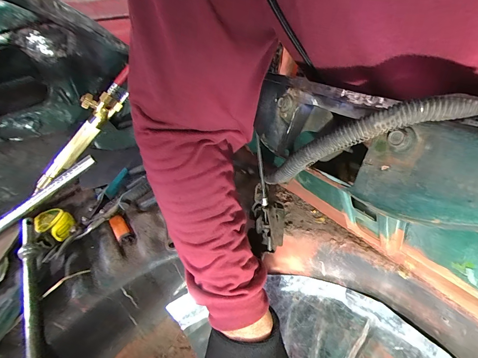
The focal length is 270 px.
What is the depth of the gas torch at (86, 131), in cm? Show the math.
Opposite edges: (127, 76), (36, 182)
Actual size ≈ 25.8 cm
Size in pixels = sqrt((127 - 36)^2 + (182 - 76)^2) = 140 px
Depth = focal length * actual size / size in pixels = 270 * 25.8 / 140 = 49.8 cm
